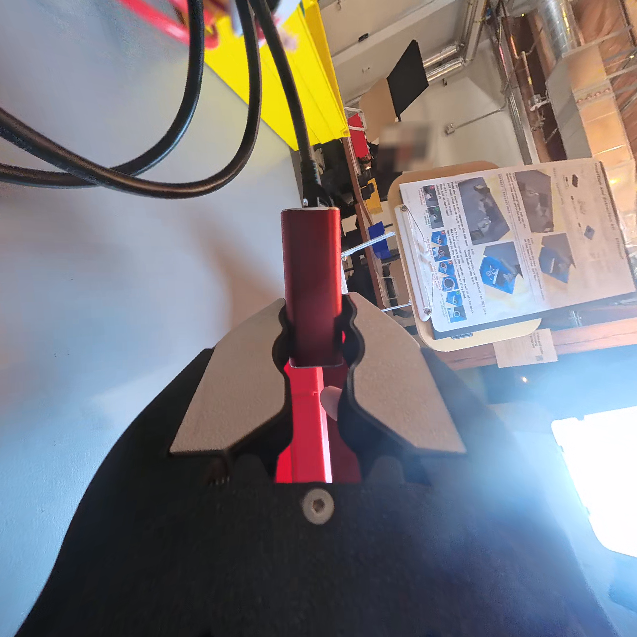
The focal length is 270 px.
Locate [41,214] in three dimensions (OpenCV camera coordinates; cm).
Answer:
(-11.4, -4.3, 11.0)

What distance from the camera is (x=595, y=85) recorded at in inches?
93.54

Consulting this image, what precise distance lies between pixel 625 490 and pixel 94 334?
732mm

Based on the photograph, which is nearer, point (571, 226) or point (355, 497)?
point (355, 497)

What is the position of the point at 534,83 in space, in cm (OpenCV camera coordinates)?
(256.2, -279.1, 317.3)

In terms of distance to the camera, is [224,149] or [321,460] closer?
[321,460]

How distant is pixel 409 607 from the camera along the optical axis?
3.9cm

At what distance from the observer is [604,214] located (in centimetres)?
53.6

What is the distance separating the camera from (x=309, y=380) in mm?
212

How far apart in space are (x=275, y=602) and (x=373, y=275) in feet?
5.579

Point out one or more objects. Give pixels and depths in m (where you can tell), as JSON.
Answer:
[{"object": "red switch", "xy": [310, 275], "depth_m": 0.107}, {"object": "black cord", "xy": [286, 86]}]

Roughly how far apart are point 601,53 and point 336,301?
4555mm

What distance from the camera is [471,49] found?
3859mm

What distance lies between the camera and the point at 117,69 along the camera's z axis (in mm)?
162

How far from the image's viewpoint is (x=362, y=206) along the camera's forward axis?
1.785m

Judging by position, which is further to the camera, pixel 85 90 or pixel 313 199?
pixel 85 90

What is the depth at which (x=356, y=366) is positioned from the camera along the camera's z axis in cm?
8.5

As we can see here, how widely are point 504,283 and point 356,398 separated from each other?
53.9cm
